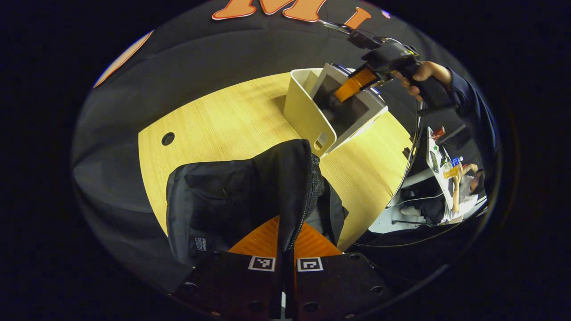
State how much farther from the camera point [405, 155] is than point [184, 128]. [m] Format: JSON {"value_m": 0.150}
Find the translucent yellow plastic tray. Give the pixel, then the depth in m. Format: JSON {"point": null, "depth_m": null}
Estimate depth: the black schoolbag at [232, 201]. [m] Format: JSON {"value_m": 0.322}
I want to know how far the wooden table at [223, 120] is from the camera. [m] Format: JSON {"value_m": 0.426}
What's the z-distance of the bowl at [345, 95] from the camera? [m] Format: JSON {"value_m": null}
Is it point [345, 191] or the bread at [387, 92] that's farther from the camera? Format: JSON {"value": null}
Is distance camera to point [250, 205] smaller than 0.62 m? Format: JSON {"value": true}
